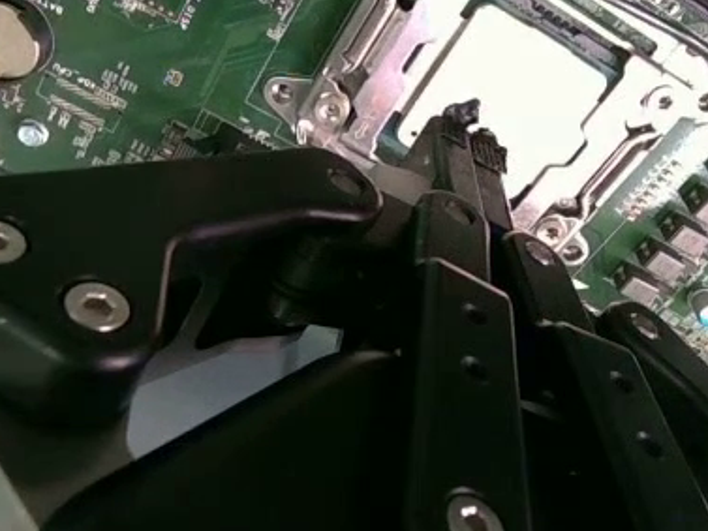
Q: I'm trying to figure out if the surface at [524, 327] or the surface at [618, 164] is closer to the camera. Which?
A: the surface at [524, 327]
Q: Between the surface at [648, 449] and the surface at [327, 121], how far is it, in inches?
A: about 4.9 inches
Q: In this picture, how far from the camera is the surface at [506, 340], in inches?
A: about 3.6 inches
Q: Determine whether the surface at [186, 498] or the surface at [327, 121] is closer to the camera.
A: the surface at [186, 498]
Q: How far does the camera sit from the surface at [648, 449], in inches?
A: about 3.4 inches
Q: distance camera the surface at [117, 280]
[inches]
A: about 3.1 inches
